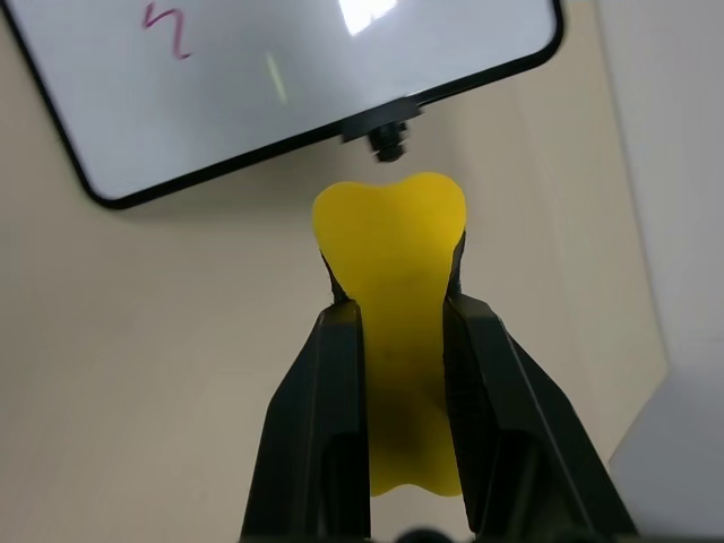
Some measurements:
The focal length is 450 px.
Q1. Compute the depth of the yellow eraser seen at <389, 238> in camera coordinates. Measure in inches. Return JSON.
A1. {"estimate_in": 3.8}

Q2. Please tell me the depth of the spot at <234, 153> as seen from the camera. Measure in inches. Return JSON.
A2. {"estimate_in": 7.1}

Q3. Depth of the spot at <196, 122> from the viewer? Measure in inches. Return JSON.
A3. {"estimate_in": 7.0}

